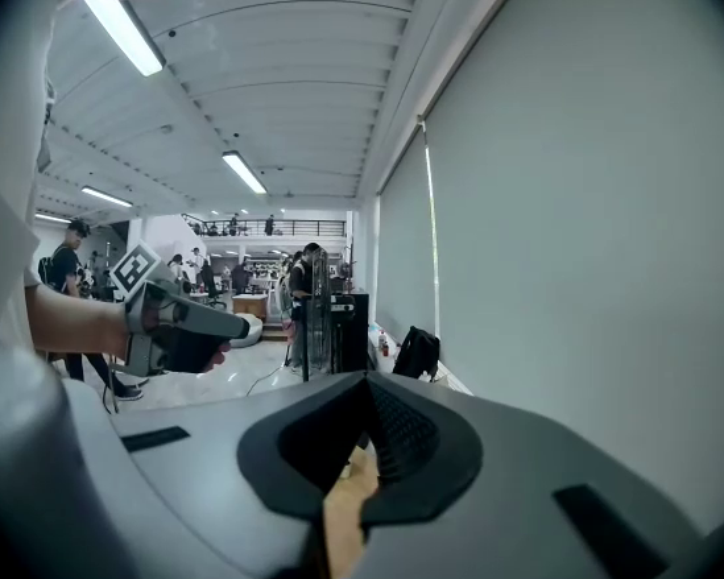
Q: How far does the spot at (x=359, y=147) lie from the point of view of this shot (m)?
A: Somewhere near 2.295 meters.
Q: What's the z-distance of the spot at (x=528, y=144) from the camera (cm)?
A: Depth: 50.9 centimeters.
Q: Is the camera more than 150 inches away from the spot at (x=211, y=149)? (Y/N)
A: N
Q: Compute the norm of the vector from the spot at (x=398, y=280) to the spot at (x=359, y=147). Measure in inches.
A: ~72.9 inches
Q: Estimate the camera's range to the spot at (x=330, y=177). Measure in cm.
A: 318.4 centimeters, roughly.
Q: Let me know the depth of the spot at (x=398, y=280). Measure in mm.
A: It's about 2193 millimeters away.
